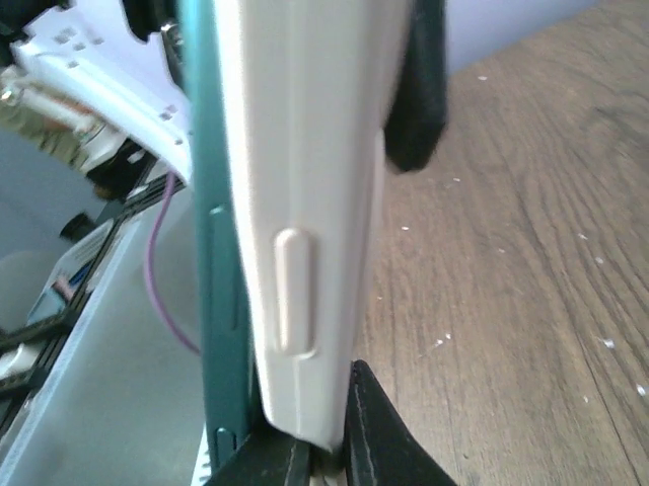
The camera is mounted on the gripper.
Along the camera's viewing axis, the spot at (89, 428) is 493 mm out.
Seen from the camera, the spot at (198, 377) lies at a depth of 452 mm.
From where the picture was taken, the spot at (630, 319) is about 268 mm away.
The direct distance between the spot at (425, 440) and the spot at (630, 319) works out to 165 mm.
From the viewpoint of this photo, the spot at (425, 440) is 287 mm away.
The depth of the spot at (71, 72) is 347 mm.
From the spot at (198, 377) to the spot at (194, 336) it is 64 mm.
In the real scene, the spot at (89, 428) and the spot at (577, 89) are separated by 703 mm, point to point.
